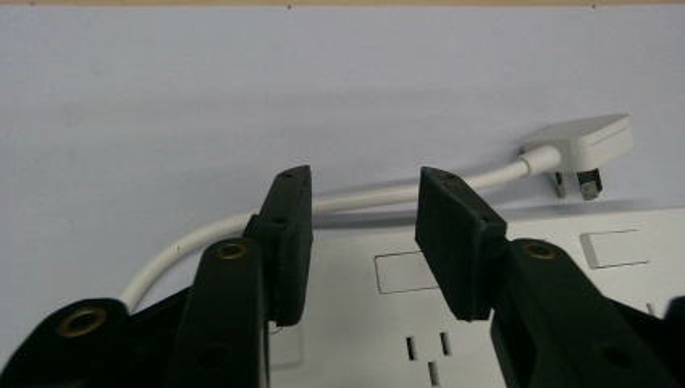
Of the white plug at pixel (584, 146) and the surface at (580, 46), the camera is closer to the white plug at pixel (584, 146).
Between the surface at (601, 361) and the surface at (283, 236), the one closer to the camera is the surface at (601, 361).
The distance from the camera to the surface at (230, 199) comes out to 155 millimeters.
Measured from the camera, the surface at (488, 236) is 77 millimeters away.
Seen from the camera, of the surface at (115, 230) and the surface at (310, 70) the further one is the surface at (310, 70).
